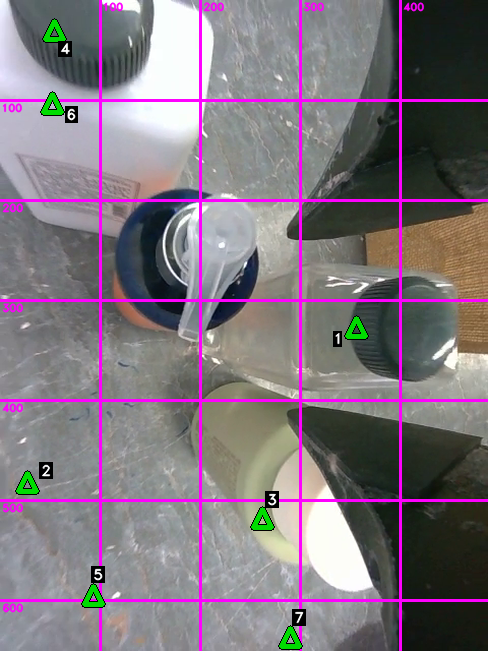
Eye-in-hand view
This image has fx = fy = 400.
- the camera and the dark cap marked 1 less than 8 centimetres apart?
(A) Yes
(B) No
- B
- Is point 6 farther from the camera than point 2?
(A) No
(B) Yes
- A
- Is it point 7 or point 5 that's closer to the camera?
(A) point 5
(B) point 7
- A
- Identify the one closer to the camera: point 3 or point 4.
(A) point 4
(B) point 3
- A
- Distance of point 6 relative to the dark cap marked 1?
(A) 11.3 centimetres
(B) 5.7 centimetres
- A
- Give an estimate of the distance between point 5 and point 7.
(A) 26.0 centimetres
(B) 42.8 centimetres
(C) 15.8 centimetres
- C
